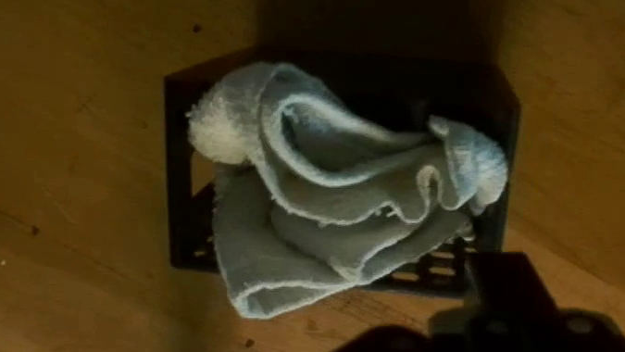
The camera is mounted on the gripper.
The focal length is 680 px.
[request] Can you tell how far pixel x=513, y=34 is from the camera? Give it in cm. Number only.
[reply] 35.6
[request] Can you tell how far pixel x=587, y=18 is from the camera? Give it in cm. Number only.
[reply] 34.6
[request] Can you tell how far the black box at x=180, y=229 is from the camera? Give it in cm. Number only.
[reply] 28.3
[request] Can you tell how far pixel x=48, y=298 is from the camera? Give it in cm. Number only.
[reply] 46.6
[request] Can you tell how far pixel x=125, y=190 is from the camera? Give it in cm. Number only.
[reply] 43.0
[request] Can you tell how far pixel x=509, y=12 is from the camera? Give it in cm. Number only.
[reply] 35.3
